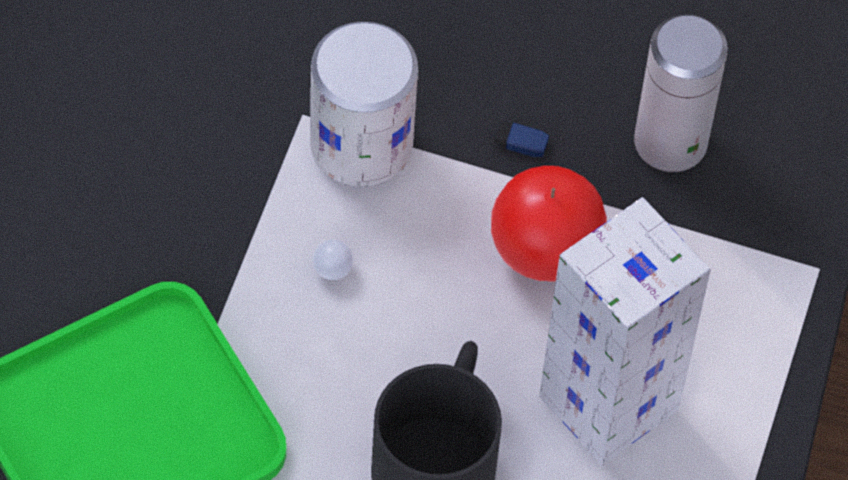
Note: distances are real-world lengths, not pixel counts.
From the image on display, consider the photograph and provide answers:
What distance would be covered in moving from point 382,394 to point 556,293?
0.14 meters

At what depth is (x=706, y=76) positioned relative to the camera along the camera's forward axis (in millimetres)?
2341

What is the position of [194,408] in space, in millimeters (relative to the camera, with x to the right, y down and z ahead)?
(-158, 116, 2340)

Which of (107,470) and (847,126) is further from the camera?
(847,126)

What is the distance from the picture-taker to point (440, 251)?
2.41 m

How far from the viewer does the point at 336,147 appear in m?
2.39

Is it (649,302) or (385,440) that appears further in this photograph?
(385,440)

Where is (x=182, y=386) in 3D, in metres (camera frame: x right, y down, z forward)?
(-0.167, 0.101, 2.348)

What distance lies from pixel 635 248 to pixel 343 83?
0.28 meters

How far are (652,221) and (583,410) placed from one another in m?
0.17

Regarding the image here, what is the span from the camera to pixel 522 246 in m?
2.35

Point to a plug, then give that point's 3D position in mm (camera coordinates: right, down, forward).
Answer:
(522,139), at (71, -72, 2449)

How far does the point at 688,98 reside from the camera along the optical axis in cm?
236.1

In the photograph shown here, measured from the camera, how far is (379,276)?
2400 millimetres

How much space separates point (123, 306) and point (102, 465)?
0.12m

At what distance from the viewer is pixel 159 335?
2367 mm

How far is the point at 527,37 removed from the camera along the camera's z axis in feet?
8.22

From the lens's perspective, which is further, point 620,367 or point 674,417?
point 674,417

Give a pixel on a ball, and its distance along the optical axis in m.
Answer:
(333, 259), 2.375 m
